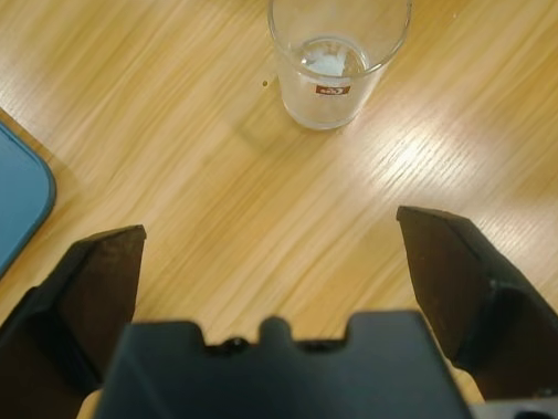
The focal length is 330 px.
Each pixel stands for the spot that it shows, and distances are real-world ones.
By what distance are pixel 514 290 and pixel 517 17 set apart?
0.896ft

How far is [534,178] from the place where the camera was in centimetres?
24.6

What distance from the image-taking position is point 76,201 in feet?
0.855

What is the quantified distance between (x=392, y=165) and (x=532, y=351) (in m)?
0.198

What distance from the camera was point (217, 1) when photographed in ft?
0.875

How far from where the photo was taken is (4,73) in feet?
0.887

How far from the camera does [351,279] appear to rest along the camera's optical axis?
0.247 m

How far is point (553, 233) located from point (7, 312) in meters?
0.430

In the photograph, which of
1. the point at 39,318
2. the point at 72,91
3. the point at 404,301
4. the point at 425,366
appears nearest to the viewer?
the point at 425,366

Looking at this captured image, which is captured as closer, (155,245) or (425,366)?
(425,366)

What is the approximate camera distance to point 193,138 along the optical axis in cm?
26.0

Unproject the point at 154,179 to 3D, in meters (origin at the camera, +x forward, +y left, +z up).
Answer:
(0.259, 0.098, 0.023)

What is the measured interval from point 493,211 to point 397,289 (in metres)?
0.090

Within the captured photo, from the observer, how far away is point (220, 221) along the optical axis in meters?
0.255

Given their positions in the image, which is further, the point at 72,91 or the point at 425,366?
the point at 72,91

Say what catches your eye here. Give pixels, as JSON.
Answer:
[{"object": "clear glass tumbler", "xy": [337, 41]}]

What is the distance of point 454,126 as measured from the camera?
0.251 metres

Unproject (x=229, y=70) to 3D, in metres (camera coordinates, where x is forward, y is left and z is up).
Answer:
(0.263, 0.038, 0.106)
